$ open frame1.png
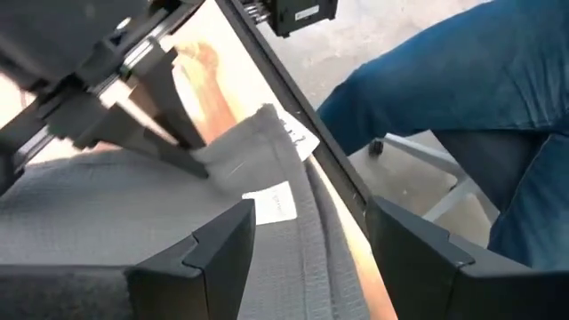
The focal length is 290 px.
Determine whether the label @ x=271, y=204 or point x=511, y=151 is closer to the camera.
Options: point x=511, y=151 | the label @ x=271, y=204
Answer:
the label @ x=271, y=204
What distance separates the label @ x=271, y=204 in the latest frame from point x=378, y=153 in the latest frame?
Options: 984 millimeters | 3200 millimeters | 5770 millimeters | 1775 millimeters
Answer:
984 millimeters
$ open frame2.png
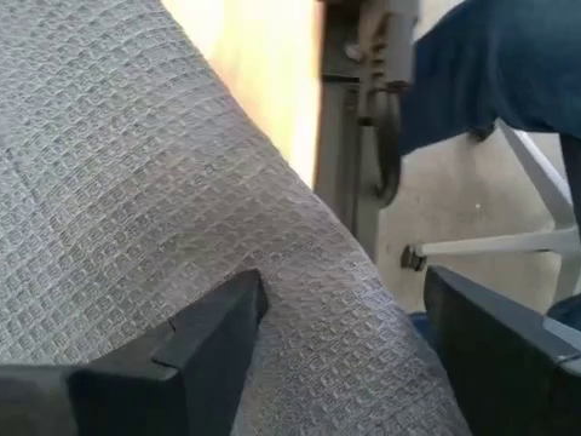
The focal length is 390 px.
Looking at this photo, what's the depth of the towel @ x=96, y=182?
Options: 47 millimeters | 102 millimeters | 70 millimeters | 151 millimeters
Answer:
102 millimeters
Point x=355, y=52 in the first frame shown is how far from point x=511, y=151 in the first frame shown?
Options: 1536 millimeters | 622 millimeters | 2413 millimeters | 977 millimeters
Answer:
977 millimeters
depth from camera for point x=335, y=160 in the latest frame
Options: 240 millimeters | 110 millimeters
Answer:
110 millimeters
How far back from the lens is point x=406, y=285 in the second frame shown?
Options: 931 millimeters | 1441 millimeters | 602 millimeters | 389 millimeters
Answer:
931 millimeters
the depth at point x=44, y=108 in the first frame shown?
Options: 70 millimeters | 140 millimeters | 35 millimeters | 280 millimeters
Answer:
140 millimeters
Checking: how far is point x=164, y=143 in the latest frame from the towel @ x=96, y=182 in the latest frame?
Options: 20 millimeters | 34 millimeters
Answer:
20 millimeters
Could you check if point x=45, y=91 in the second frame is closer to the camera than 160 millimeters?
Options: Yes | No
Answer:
Yes
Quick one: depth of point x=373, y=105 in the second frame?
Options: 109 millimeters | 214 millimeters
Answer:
109 millimeters
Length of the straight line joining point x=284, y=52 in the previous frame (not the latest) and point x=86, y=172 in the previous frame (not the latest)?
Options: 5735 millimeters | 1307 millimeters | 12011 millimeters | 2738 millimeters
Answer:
1307 millimeters
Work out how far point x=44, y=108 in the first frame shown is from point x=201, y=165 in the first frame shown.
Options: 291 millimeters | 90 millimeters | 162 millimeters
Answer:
90 millimeters
